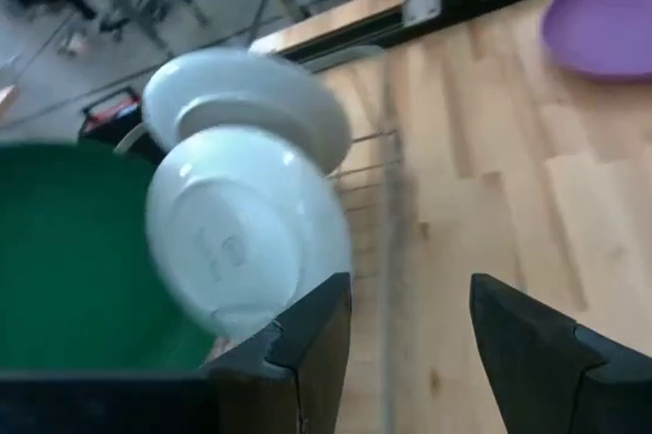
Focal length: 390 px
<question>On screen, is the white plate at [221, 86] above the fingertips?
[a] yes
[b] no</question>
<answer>[a] yes</answer>
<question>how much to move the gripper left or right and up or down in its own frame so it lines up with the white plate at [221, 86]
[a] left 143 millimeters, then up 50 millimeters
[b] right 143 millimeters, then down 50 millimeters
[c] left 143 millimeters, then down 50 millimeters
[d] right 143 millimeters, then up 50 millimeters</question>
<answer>[a] left 143 millimeters, then up 50 millimeters</answer>
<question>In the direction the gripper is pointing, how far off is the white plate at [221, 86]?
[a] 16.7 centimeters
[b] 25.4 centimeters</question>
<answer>[b] 25.4 centimeters</answer>
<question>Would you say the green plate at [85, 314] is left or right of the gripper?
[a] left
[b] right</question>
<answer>[a] left</answer>
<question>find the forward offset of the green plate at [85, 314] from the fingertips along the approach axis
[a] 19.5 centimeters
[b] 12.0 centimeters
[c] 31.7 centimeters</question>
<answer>[a] 19.5 centimeters</answer>
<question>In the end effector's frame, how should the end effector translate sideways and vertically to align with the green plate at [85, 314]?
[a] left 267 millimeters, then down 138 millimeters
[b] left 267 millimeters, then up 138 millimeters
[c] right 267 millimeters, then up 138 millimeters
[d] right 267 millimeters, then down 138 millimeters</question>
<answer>[a] left 267 millimeters, then down 138 millimeters</answer>
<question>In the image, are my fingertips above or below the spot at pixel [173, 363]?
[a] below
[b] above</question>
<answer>[b] above</answer>
